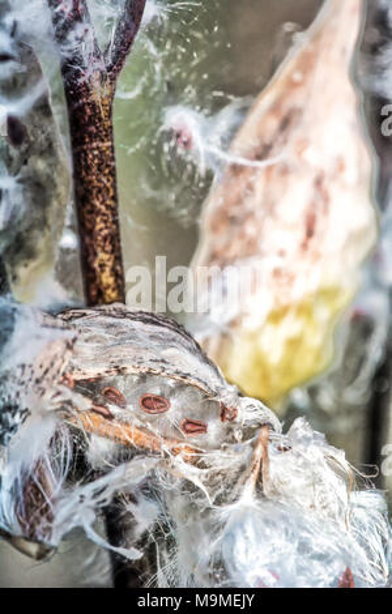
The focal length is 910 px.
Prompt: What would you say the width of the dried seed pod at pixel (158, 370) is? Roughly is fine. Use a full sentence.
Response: The span of the dried seed pod at pixel (158, 370) from edge to edge is 3 centimeters.

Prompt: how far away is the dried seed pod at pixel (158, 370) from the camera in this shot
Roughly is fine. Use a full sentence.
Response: From the lens, the dried seed pod at pixel (158, 370) is about 29 centimeters away.

